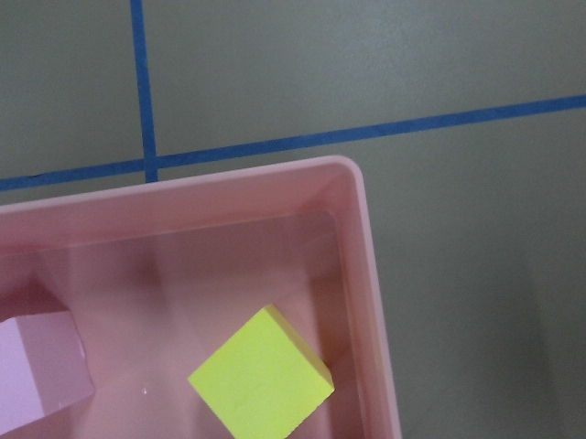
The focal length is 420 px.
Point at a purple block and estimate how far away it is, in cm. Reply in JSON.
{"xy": [43, 368], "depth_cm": 26.7}
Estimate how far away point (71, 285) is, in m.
0.321
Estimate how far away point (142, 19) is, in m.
0.356
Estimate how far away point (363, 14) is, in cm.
34.6
